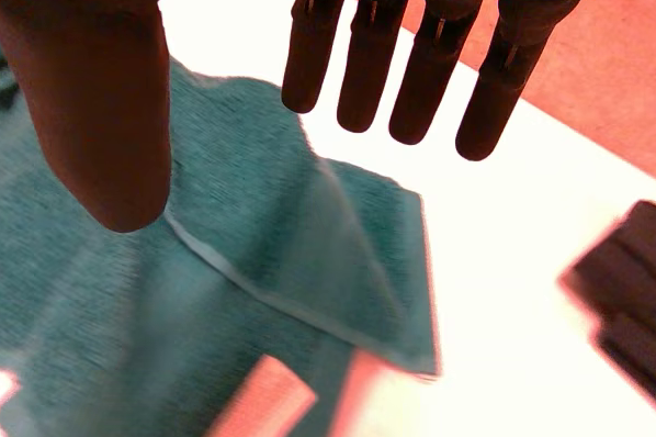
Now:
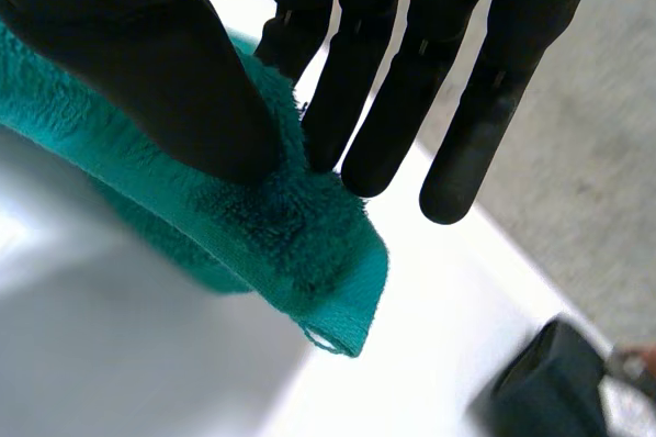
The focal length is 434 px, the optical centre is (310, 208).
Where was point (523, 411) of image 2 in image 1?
[598, 267]
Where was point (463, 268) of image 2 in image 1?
[545, 178]
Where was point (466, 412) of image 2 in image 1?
[557, 283]
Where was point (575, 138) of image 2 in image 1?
[644, 30]
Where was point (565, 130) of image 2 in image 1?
[632, 24]
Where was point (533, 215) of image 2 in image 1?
[615, 114]
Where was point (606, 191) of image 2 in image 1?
out of view
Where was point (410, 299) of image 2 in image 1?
[499, 209]
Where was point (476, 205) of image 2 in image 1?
[555, 119]
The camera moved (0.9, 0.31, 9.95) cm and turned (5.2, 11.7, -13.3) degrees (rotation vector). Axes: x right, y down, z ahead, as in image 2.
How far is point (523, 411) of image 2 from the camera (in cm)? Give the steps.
Same point in image 1: (598, 267)
Lens distortion: small
Corrected for the turn = (598, 267) rotated by (-5.2, -11.7, 13.3) degrees = (466, 350)
Shift in y = 350 - 411 = -61 px
Pixels from centre = 350 - 208 = 142 px
Depth = (focal length * move down - pixels from centre * move ahead) / shift = (434 * 0.31 - 142 * 9.95) / (-61) = (134.54 - 1412.9) / (-61) = -1278.36 / (-61) = 21.0 cm
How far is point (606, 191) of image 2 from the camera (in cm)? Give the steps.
Same point in image 1: out of view, so can't triangulate
Depth by eye ≈ 50.4 cm
